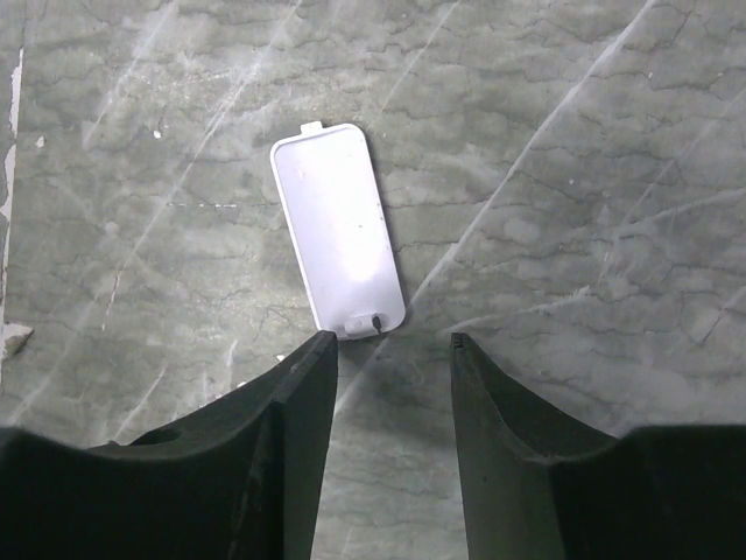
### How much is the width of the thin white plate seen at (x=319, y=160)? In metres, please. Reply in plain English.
Side to side, the width of the thin white plate seen at (x=319, y=160) is about 0.028 m.

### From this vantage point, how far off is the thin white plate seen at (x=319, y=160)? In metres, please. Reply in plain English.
The range from the camera to the thin white plate seen at (x=319, y=160) is 0.144 m.

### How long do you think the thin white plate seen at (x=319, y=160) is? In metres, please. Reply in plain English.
Judging from the image, the thin white plate seen at (x=319, y=160) is about 0.064 m long.

